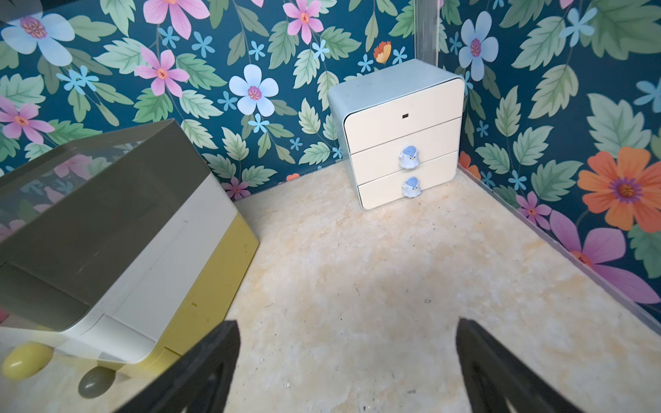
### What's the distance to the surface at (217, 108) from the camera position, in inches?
around 17.8 in

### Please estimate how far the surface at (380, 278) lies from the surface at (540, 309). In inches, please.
around 6.7 in

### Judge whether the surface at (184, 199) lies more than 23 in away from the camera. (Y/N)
N

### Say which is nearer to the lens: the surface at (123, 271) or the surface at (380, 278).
the surface at (123, 271)

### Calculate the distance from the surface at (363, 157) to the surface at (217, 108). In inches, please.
around 12.4 in

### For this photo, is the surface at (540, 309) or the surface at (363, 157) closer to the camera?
the surface at (540, 309)

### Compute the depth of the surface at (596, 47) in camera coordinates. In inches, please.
around 9.1 in

